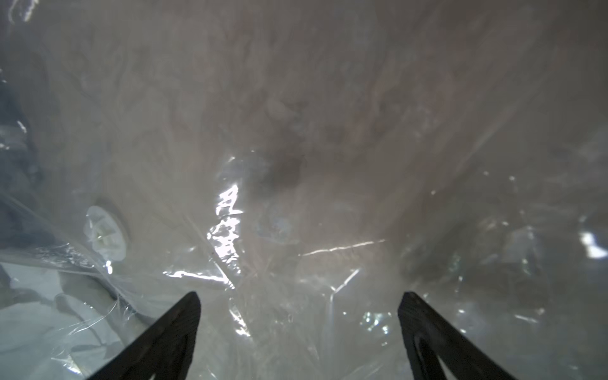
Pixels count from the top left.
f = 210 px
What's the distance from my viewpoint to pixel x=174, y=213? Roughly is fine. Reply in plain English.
In camera coordinates, pixel x=174, y=213 has a depth of 17cm.
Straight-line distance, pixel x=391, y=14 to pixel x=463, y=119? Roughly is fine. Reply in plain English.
distance from pixel x=391, y=14 to pixel x=463, y=119 is roughly 5cm
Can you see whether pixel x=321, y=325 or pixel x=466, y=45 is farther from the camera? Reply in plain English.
Checking pixel x=321, y=325 against pixel x=466, y=45, the farther from the camera turns out to be pixel x=321, y=325.
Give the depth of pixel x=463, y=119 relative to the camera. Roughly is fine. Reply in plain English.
The distance from the camera to pixel x=463, y=119 is 8cm.
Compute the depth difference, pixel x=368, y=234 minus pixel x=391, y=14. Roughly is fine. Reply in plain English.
Relative to the camera, pixel x=368, y=234 is deeper than pixel x=391, y=14 by 3cm.
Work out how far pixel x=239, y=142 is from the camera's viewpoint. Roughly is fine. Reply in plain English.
The camera sees pixel x=239, y=142 at a depth of 12cm.
